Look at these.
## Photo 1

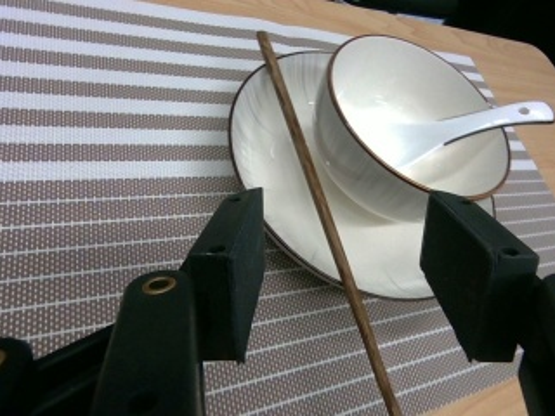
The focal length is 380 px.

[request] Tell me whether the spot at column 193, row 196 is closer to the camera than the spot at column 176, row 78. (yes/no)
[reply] yes
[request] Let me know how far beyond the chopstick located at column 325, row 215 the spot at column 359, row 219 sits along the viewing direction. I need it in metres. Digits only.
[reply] 0.044
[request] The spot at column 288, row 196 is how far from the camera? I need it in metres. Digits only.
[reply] 0.226
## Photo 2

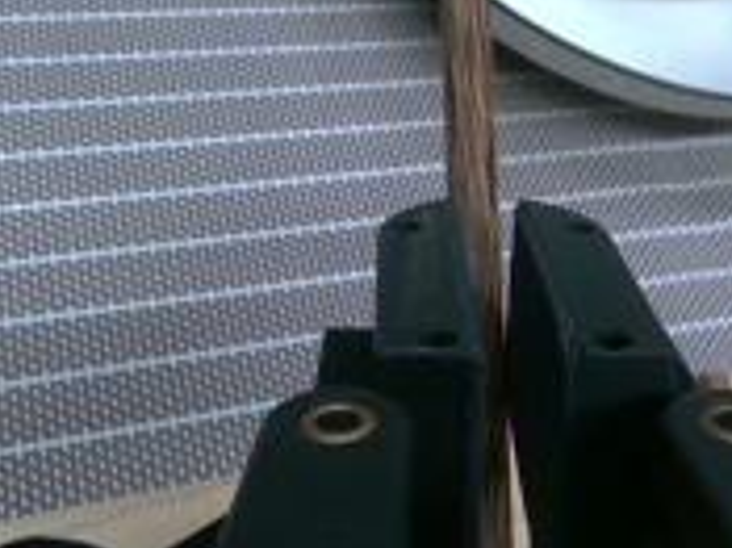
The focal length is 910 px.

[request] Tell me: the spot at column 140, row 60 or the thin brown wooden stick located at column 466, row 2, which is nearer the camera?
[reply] thin brown wooden stick located at column 466, row 2
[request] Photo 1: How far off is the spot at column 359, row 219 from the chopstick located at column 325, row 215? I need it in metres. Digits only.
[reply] 0.052
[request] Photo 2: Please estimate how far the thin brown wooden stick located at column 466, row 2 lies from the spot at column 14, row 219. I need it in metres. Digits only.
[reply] 0.113
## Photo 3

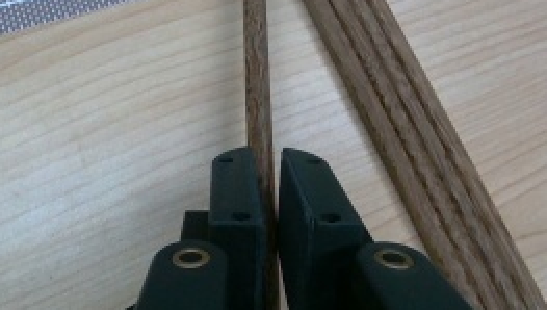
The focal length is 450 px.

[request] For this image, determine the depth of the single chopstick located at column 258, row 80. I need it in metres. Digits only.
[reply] 0.117
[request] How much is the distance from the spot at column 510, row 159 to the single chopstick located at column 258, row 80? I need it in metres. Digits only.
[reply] 0.095
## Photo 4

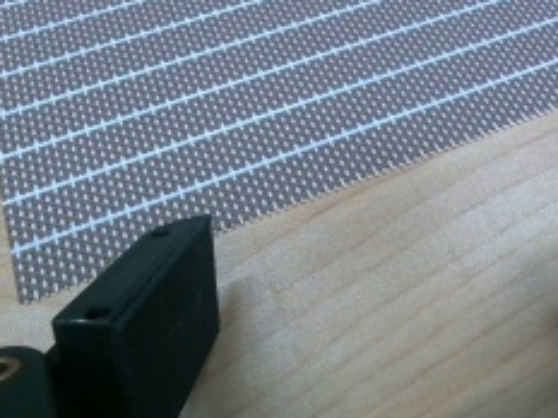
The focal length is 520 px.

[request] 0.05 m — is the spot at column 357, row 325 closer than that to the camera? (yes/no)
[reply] no
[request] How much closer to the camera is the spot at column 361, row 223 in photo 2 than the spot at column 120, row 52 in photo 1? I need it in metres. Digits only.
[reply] 0.043
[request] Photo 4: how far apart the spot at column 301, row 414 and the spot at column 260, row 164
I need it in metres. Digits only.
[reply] 0.055
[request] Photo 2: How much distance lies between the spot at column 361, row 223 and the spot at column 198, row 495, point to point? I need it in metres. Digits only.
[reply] 0.070
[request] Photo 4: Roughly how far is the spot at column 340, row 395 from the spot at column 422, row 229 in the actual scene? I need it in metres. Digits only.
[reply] 0.038
